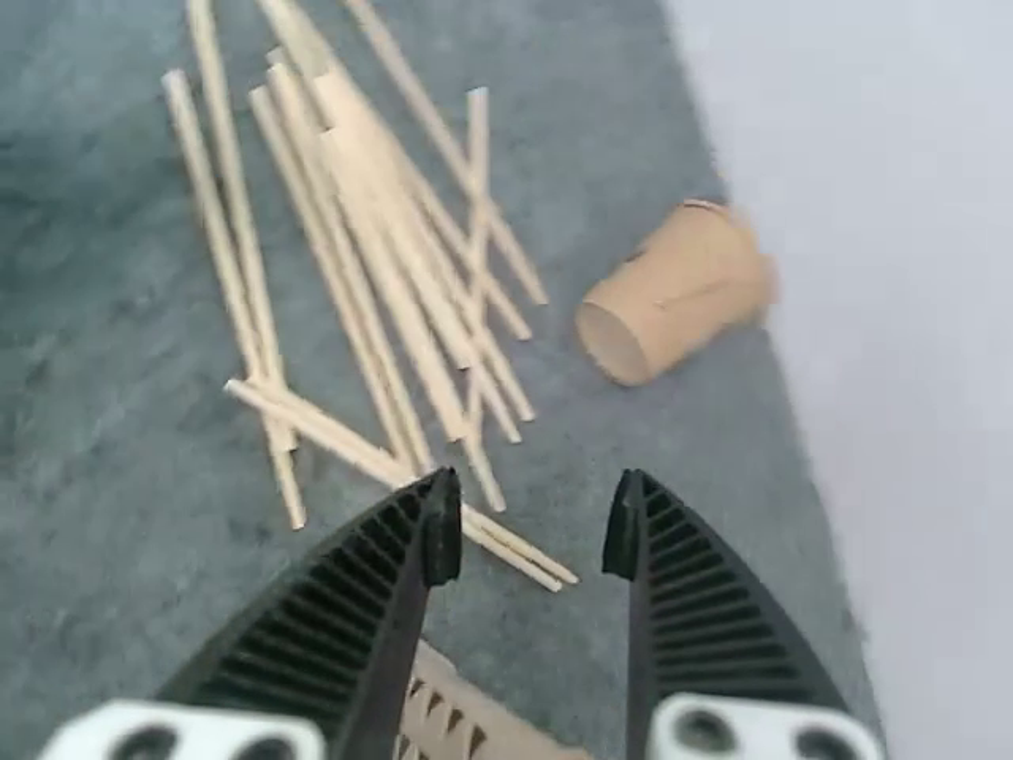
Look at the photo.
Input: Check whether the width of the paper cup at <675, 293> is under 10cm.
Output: yep
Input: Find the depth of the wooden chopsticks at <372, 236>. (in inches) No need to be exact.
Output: about 13in
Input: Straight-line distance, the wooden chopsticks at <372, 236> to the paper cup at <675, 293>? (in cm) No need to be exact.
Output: about 15cm
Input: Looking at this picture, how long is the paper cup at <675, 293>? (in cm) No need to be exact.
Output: about 10cm
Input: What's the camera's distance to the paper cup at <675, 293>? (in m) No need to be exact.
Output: about 0.35m
